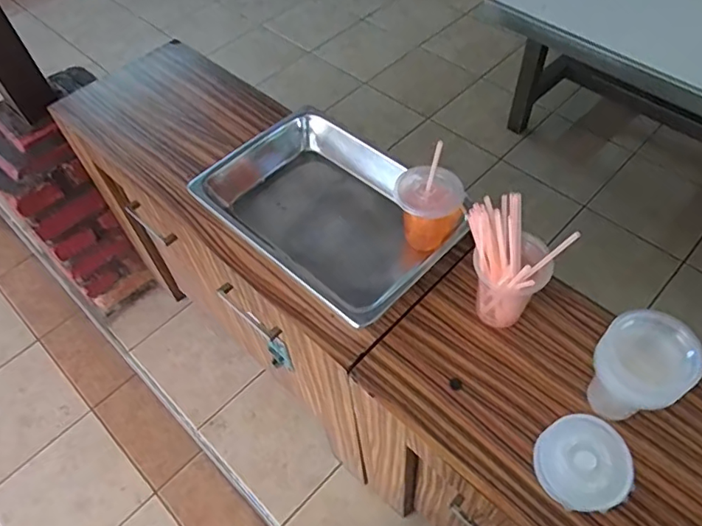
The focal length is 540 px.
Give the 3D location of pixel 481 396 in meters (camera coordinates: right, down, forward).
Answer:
(0.160, 0.164, 0.662)

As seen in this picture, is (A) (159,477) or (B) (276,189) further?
(A) (159,477)

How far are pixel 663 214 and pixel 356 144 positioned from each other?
1.087 m

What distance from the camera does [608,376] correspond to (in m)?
0.566

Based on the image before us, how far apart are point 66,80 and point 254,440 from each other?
2.960ft

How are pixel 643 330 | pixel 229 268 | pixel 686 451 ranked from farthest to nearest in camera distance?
1. pixel 229 268
2. pixel 686 451
3. pixel 643 330

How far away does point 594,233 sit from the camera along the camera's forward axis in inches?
58.74

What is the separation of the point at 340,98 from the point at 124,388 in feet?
3.750

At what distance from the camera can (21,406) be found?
138.1 centimetres

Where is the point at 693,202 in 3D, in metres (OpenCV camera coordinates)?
(0.983, -0.175, 1.536)

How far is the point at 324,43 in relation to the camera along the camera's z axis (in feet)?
6.760

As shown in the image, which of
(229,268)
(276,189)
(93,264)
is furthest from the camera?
(93,264)

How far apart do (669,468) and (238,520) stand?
0.940 m

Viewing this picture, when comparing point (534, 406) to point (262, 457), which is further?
point (262, 457)

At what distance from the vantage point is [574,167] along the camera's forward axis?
1684mm

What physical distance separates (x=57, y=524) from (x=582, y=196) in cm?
163.1

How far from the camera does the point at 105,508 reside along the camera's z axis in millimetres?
1243

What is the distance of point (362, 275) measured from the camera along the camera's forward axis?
2.556 ft

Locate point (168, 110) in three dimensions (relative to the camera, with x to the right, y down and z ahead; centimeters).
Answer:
(-34.4, -28.8, 102.6)

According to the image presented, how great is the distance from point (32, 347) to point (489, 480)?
1317 millimetres

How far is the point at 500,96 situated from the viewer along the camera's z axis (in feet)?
5.806

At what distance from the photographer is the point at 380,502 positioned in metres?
1.141
